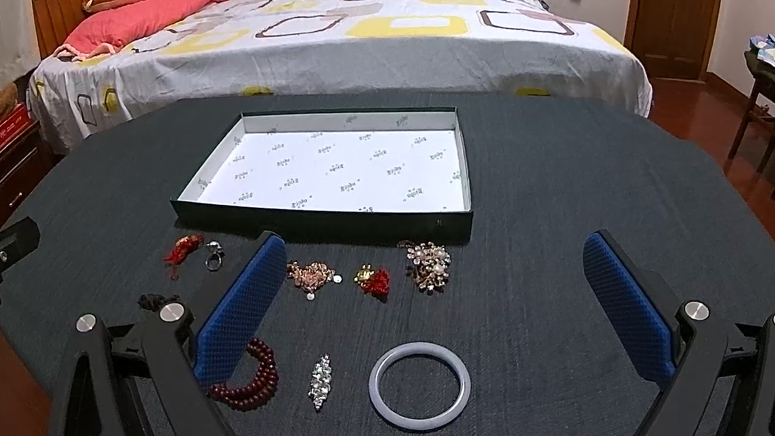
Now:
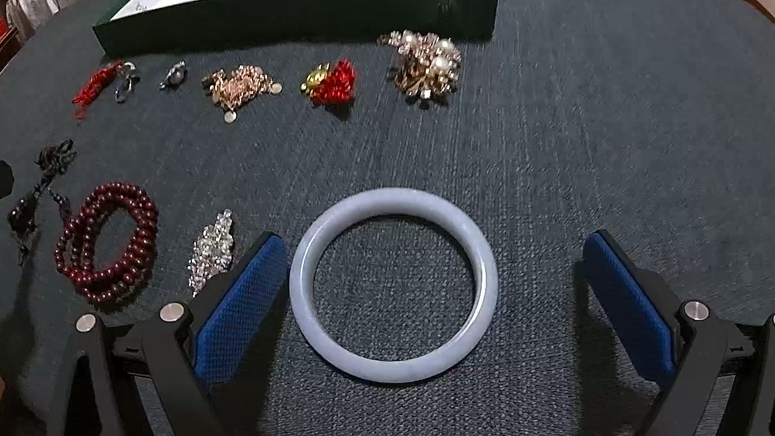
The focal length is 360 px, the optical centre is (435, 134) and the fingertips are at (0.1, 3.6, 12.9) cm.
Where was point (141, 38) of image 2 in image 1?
[214, 218]
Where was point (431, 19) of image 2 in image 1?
[430, 230]
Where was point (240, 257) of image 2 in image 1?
[336, 378]
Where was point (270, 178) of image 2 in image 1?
[346, 337]
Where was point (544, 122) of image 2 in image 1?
[499, 298]
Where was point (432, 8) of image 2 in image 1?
[431, 227]
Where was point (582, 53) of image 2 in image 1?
[528, 247]
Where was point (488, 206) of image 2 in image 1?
[466, 349]
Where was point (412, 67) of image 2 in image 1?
[421, 270]
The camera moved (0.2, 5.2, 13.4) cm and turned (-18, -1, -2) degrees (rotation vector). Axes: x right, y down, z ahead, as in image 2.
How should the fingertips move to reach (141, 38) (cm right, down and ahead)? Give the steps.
Match in image 1: (214, 218)
Lens distortion: too large to triangulate
Depth ≈ 20.1 cm
Right of the camera ≈ -22.8 cm
Down from the camera ≈ -7.4 cm
Offset = (right, down, depth) - fingertips = (-22.8, -7.4, 20.1) - (0.1, 3.6, 12.9) = (-22.9, -11.0, 7.2) cm
Is that point where the fingertips would close? no
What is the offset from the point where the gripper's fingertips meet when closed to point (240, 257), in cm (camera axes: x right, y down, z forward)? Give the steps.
Match in image 1: (336, 378)
Lens distortion: significant, but it mostly cancels in the depth
With the camera's turn undone = (336, 378) rotated by (18, 1, 2) degrees = (350, 235)
Shift in x = 350 - 240 = 110 px
Pixels from centre = 350 - 435 = -85 px
Depth = (focal length × move right - pixels from centre × move ahead) / shift = (360 × 0.2 - (-85) × 13.4) / 110 = (72 - (-1139)) / 110 = 1211 / 110 = 11.0 cm
Right of the camera ≈ -7.0 cm
Down from the camera ≈ 4.4 cm
Offset = (right, down, depth) - fingertips = (-7.0, 4.4, 11.0) - (0.1, 3.6, 12.9) = (-7.1, 0.8, -1.9) cm
Is that point where the fingertips would close? no
